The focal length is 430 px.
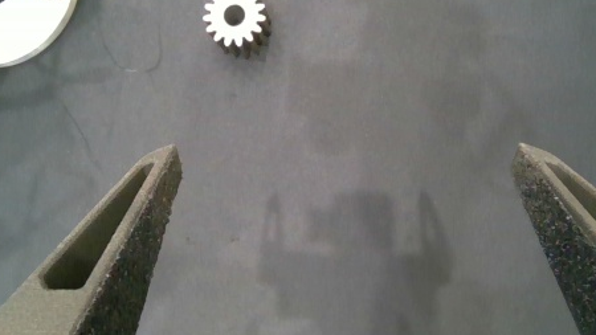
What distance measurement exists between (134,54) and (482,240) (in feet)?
0.924

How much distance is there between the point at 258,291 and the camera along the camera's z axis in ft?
0.987

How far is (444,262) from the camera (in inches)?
11.38

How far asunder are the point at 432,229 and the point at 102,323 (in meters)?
0.249

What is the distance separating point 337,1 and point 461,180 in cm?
15.3

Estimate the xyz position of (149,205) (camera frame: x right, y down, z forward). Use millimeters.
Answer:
(-35, 9, 100)

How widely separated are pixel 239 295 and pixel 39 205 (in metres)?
0.165

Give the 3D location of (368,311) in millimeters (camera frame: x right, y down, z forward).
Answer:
(49, 99, 292)

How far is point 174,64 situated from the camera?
0.318m

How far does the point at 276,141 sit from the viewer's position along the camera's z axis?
306mm

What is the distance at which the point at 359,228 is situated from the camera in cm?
29.6

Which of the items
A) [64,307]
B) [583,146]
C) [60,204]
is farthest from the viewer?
[60,204]

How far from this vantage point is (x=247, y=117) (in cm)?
31.0

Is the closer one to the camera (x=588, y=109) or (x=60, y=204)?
(x=588, y=109)

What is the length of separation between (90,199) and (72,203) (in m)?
0.015

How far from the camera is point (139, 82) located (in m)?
0.320

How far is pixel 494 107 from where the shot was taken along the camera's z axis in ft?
0.957

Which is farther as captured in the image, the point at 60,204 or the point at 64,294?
the point at 60,204

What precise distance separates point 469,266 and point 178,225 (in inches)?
8.08

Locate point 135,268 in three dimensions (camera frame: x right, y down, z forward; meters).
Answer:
(-0.035, 0.022, 0.093)

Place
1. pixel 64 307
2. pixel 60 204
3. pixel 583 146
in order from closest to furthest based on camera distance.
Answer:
pixel 64 307 → pixel 583 146 → pixel 60 204

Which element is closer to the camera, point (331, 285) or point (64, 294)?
point (64, 294)

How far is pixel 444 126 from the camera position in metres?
0.294
